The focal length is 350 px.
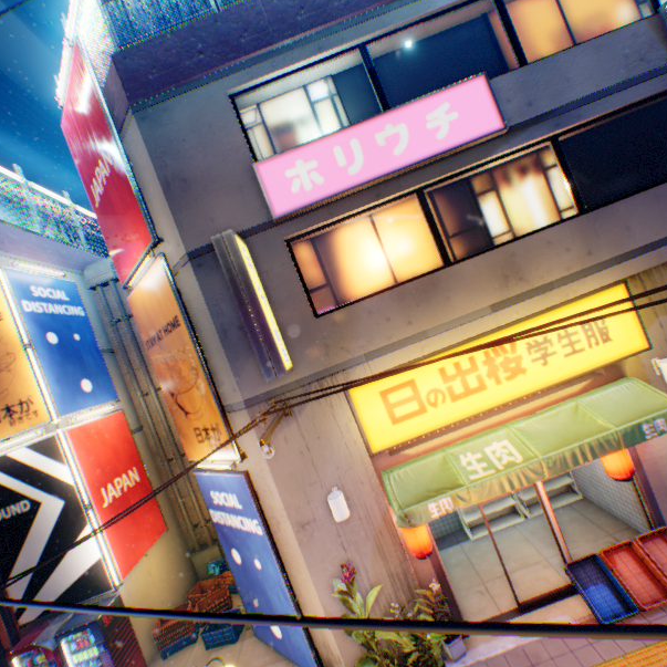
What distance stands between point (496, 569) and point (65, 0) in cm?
2793

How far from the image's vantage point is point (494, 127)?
6.52 meters

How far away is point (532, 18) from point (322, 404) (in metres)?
8.94

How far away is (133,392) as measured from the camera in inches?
506

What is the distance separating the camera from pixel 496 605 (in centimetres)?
731

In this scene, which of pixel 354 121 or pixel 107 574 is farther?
pixel 107 574

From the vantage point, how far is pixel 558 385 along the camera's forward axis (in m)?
7.19

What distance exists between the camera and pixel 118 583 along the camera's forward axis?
9.21 meters

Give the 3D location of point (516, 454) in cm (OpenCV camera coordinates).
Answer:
(318, 210, 624)

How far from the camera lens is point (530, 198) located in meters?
7.29

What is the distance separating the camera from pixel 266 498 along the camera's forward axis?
7.03 metres

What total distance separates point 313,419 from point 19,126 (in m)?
28.7

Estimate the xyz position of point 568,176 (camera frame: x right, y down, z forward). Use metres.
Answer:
(4.46, -2.99, 6.79)

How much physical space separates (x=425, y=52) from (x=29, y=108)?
2584 cm

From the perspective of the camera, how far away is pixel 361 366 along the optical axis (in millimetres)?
6652

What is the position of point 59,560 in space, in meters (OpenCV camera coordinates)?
(-7.11, 5.87, 9.09)

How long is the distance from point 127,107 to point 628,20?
10246 mm

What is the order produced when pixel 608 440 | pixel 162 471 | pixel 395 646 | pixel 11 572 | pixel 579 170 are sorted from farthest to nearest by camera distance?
pixel 162 471, pixel 11 572, pixel 579 170, pixel 395 646, pixel 608 440

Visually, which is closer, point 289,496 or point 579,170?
point 289,496

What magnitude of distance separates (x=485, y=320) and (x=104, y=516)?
428 inches

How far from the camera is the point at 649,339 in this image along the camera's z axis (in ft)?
22.8

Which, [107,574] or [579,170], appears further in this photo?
[107,574]

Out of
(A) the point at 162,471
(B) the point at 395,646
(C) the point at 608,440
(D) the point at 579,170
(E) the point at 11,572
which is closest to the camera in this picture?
(C) the point at 608,440
